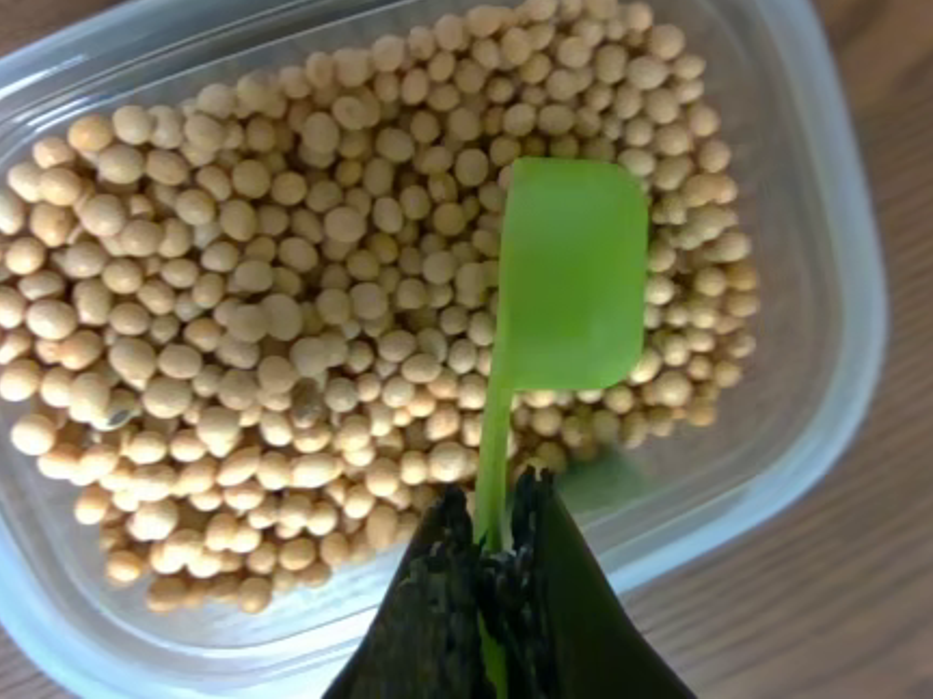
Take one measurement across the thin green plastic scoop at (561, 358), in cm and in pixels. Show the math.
Actual size ≈ 2.3 cm
Endpoints: (493, 352), (633, 366)
Size in the image = √((633 - 493)² + (366 - 352)²) = 141 px
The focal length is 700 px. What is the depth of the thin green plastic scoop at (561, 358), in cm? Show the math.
Distance = focal length · actual size / size in the image = 700 · 2.3 / 141 = 11.4 cm
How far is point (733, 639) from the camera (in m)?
0.212
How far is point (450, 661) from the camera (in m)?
0.063
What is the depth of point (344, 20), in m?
0.119
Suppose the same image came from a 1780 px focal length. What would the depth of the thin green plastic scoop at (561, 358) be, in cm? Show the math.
Distance = focal length · actual size / size in the image = 1780 · 2.3 / 141 = 29.0 cm
